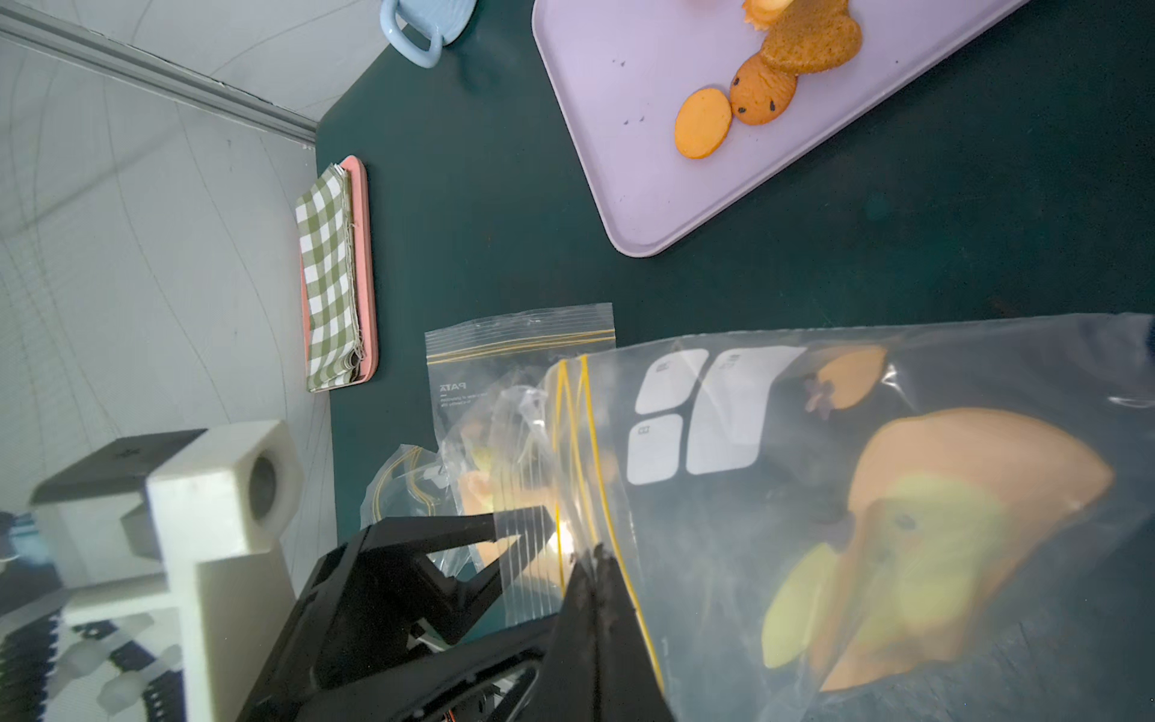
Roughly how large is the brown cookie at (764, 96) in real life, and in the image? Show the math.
Actual span ≈ 4.1 cm
Edge pixels: (734, 77), (784, 109)
Span in the image = √((784 − 734)² + (109 − 77)²) = 59 px
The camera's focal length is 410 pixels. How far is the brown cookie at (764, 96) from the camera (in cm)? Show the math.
Depth = focal length × actual span ÷ span in the image = 410 × 4.1 ÷ 59 = 28.5 cm
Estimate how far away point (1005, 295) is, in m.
0.199
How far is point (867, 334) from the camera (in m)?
0.231
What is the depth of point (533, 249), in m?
0.388
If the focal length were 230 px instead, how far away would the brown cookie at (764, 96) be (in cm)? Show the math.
Depth = focal length × actual span ÷ span in the image = 230 × 4.1 ÷ 59 = 16.0 cm
